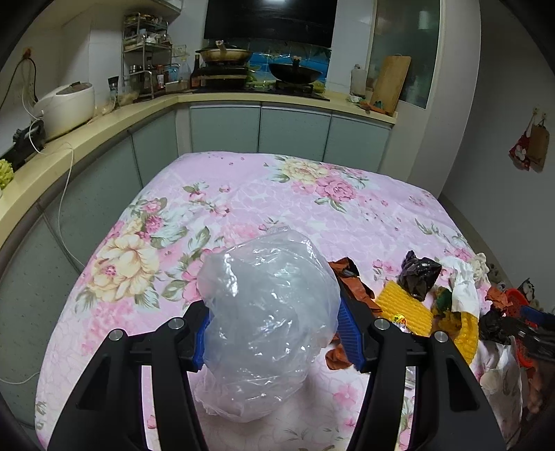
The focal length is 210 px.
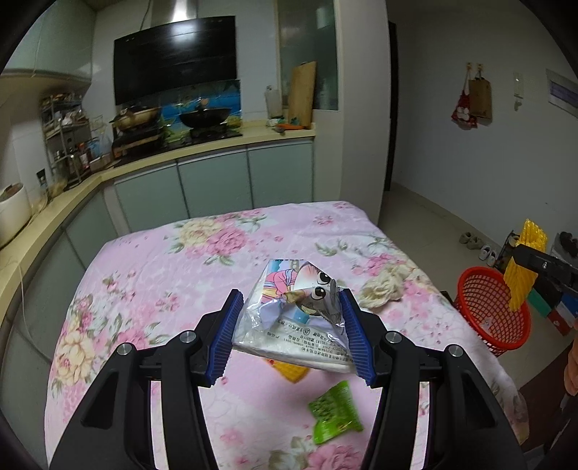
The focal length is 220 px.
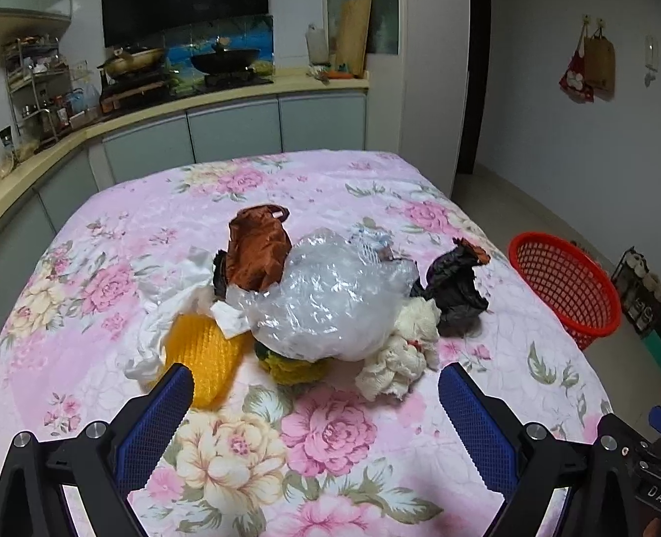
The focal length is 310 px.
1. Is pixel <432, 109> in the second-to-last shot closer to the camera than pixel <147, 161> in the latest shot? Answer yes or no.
no
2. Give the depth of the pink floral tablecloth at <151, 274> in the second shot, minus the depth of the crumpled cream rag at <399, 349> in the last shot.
153 millimetres
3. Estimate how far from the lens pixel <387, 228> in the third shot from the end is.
around 325 millimetres
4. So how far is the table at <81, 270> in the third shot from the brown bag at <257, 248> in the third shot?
around 286 millimetres
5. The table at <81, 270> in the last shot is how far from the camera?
around 304 millimetres
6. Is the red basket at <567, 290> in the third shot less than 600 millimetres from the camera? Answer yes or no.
yes
